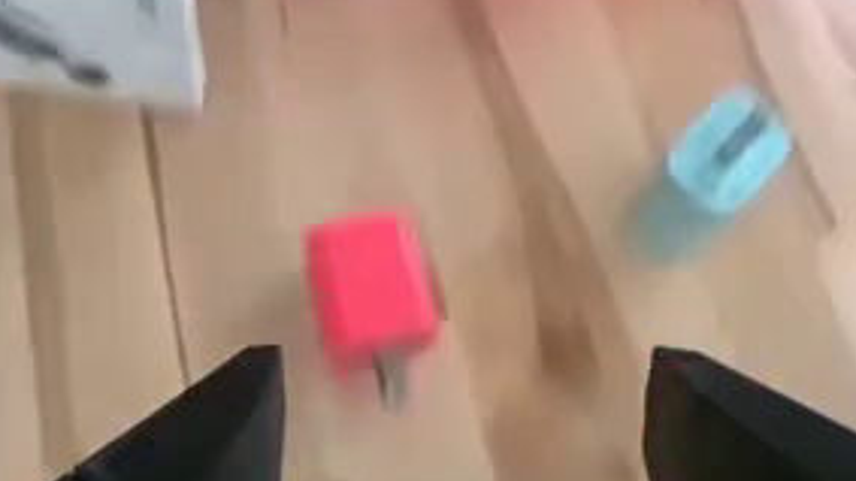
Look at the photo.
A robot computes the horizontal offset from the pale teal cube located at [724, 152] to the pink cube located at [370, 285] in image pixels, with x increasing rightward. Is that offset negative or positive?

negative

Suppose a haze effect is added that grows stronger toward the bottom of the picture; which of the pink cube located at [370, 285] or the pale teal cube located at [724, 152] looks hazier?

the pink cube

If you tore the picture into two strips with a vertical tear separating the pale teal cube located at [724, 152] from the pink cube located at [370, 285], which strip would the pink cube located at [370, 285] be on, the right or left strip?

left

